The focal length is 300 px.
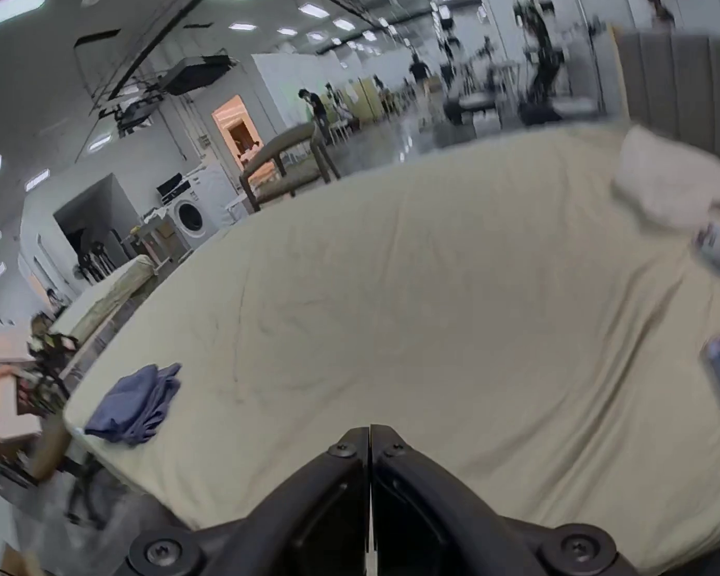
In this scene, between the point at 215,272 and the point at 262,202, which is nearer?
the point at 215,272

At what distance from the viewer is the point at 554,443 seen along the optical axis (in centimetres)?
19.2

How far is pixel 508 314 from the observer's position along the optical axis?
321 mm

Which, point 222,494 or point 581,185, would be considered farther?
point 581,185

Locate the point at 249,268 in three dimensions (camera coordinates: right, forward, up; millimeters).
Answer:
(-294, 754, 53)

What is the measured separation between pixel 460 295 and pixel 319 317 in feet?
0.713

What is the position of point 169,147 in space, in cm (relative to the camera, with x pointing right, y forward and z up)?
(-528.6, 650.4, 391.6)

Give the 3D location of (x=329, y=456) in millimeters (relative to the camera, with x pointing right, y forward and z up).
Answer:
(-10, 79, -50)

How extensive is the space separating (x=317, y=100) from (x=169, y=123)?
164.09 inches

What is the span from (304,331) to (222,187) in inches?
126.63

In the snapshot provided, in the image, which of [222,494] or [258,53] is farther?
[258,53]

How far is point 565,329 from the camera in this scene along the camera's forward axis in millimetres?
271

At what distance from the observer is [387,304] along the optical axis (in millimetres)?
422

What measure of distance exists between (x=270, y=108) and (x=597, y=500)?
321.17 inches

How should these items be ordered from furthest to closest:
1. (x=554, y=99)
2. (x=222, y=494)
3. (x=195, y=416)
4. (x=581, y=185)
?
(x=554, y=99) → (x=581, y=185) → (x=195, y=416) → (x=222, y=494)

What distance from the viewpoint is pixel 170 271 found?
3666 mm

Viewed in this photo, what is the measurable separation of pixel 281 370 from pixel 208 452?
0.516ft

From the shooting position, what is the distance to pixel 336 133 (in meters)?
6.548

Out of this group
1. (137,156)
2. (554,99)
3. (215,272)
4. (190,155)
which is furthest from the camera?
(190,155)

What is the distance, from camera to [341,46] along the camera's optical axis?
19.361 ft

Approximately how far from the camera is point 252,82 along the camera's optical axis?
234.96 inches

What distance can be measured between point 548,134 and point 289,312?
95.7cm

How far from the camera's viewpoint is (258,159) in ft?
6.577
